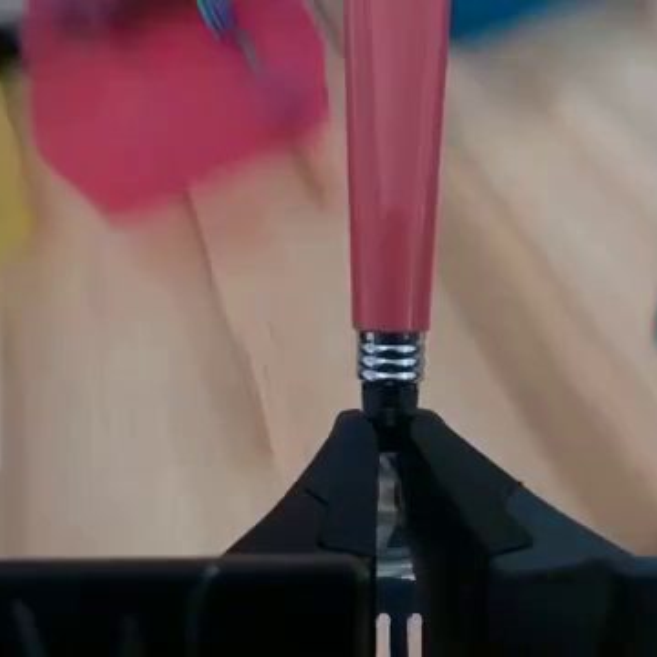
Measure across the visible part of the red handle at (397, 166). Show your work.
True size ≈ 1.5 cm
Opposite edges: (347, 166), (440, 166)
Size in the image = 440 − 347 = 93 px
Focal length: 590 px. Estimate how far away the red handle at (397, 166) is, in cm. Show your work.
Distance = focal length × true size ÷ size in the image = 590 × 1.5 ÷ 93 = 9.5 cm
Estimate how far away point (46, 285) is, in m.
0.376
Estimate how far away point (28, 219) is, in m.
0.406
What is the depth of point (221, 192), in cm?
38.6
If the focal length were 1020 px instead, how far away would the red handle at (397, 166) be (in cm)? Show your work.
Distance = focal length × true size ÷ size in the image = 1020 × 1.5 ÷ 93 = 16.5 cm
